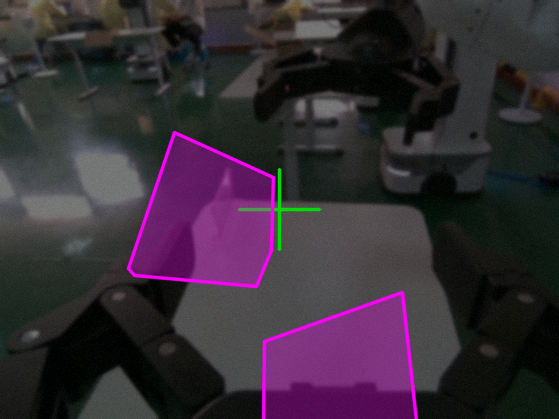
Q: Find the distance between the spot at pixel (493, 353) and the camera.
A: 0.081 m
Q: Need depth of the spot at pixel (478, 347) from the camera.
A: 0.082 m
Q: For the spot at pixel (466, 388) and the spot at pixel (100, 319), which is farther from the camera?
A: The spot at pixel (100, 319)
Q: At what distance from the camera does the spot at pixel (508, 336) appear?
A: 0.086 m
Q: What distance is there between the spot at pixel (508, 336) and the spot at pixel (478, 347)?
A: 0.011 m
